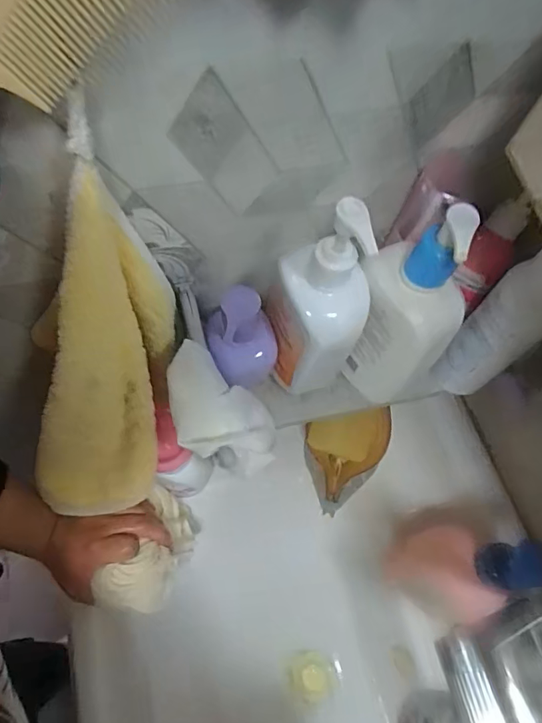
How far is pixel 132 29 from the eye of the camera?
0.22 m

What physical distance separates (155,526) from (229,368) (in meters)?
0.18

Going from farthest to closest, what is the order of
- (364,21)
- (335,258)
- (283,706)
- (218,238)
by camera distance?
(283,706), (218,238), (335,258), (364,21)

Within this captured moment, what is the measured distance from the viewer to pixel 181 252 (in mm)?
368

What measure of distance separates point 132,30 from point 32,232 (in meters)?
0.15

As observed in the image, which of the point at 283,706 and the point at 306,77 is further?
the point at 283,706

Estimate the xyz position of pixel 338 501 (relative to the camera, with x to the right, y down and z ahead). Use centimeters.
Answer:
(7.6, 16.7, 56.4)

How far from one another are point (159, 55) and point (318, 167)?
0.14 m

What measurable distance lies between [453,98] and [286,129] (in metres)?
0.10

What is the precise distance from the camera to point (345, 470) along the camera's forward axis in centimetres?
56.0

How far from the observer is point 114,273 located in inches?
12.08

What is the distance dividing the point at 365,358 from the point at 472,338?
8.2cm

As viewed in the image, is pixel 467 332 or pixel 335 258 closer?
pixel 335 258

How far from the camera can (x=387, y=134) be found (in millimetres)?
329

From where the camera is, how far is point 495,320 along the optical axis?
0.37 meters

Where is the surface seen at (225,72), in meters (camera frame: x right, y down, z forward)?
(-0.026, -0.151, 0.259)

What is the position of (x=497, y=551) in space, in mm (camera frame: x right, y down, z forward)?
(185, 160, 414)

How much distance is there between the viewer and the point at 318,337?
36.9cm

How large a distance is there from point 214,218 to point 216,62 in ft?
0.36

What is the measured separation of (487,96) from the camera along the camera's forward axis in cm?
32.2

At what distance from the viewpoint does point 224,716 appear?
1.800ft

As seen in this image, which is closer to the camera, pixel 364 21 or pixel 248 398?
pixel 364 21

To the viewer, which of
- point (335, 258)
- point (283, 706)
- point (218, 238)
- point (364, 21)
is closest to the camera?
point (364, 21)
